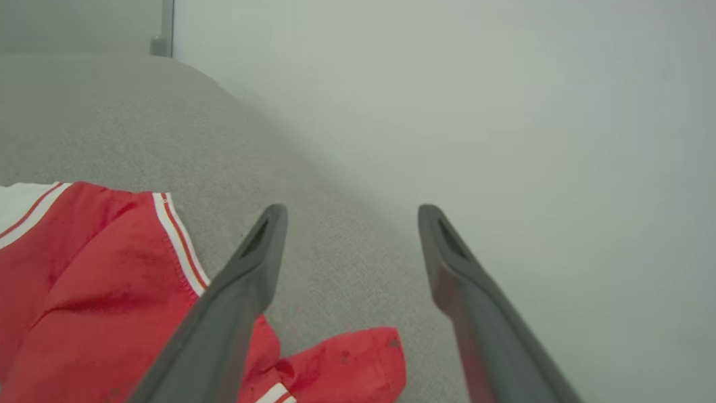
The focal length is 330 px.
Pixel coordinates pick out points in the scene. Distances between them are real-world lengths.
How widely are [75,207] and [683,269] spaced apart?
62.7 centimetres

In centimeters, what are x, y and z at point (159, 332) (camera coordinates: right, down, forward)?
(-12.6, 8.3, 20.4)

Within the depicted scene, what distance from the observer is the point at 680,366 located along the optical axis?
0.415m

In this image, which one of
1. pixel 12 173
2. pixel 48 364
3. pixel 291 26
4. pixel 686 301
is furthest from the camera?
pixel 291 26

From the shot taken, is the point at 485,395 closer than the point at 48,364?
Yes

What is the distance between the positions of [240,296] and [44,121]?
1.273 feet

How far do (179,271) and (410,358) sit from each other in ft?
0.652

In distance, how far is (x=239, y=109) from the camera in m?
0.471

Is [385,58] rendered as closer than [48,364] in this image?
No

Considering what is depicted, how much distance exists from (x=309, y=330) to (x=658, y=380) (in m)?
0.499

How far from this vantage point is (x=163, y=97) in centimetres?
41.6

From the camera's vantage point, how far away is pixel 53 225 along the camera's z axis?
233 mm

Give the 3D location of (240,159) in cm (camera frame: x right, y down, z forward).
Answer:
(-13.9, -5.0, 38.2)

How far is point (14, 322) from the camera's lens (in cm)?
18.9

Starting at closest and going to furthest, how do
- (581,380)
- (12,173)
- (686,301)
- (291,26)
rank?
1. (12,173)
2. (686,301)
3. (581,380)
4. (291,26)

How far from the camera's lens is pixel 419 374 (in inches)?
10.64

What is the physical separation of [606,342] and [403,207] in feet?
1.171

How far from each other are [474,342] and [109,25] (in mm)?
1095

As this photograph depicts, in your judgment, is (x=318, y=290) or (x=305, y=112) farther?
(x=305, y=112)

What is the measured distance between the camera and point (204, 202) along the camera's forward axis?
0.312 m

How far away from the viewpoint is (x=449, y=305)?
0.278ft

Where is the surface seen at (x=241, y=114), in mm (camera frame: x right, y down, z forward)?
(-167, -124, 462)

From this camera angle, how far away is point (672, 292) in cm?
39.8
